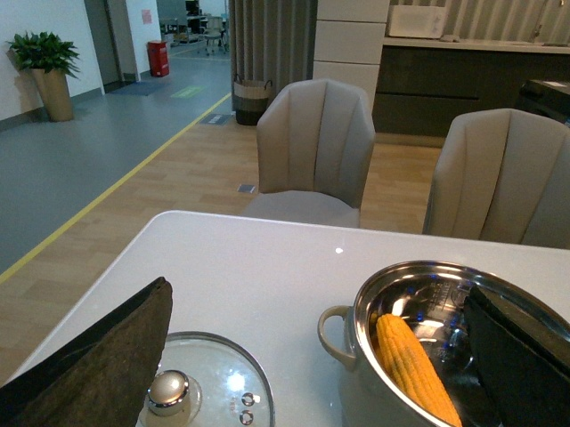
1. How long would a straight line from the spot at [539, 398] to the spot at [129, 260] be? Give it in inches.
27.5 in
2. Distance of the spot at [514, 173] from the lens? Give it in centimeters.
112.2 cm
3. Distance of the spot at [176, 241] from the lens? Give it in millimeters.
736 mm
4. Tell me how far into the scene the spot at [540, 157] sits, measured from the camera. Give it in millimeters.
1081 mm
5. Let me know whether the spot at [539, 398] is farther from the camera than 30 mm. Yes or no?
Yes
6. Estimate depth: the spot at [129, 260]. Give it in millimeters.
678 mm
